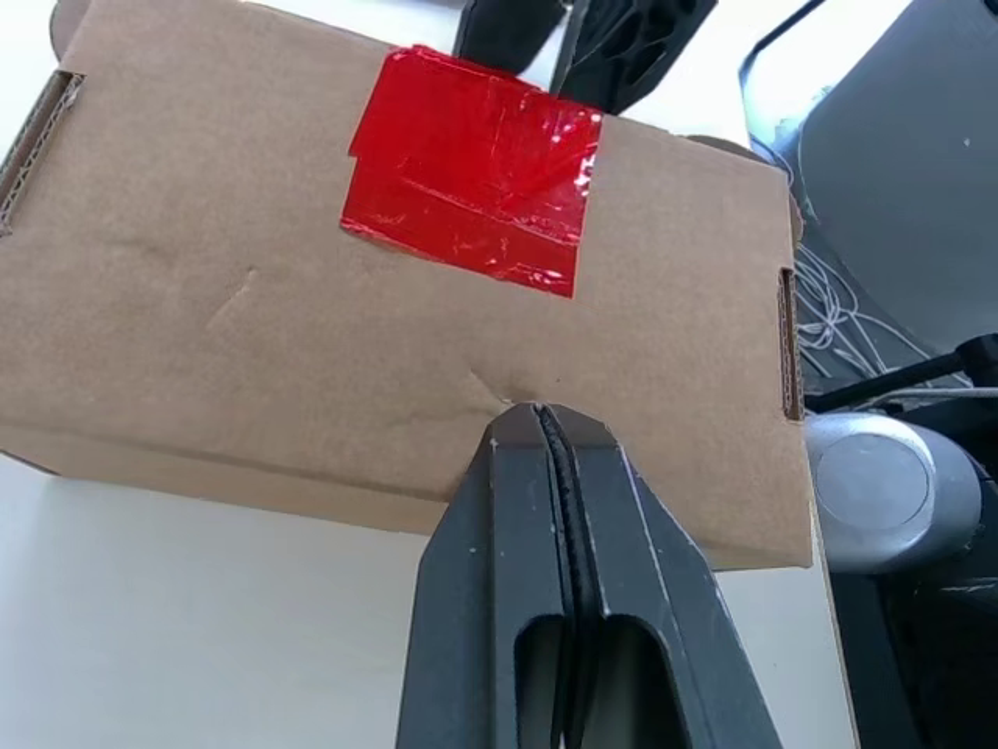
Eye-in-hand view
Input: Any idea how wide the red tape at (473, 172) is in cm?
Output: 4.9 cm
Input: What's the distance to the box at (206, 342) from the camera position in cm?
Output: 10.4 cm
Input: What's the range from the camera to the red tape at (473, 172) in cm?
Output: 12.7 cm
